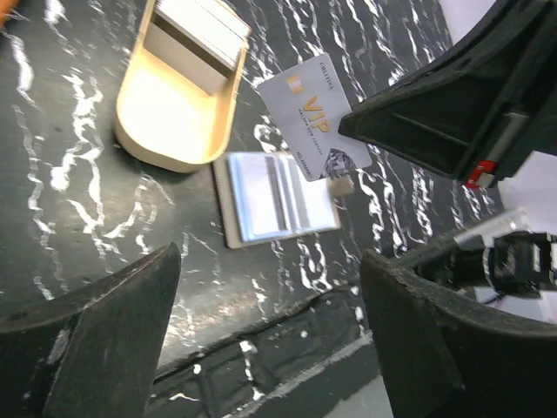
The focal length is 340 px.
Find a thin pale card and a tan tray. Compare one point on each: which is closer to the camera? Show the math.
Thin pale card: at (305, 97), depth ≈ 22.3 cm
Tan tray: at (172, 126), depth ≈ 34.7 cm
Compare the depths: 22.3 < 34.7
Closer: thin pale card
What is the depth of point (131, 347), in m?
0.101
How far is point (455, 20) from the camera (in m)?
0.716
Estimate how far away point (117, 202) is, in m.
0.311
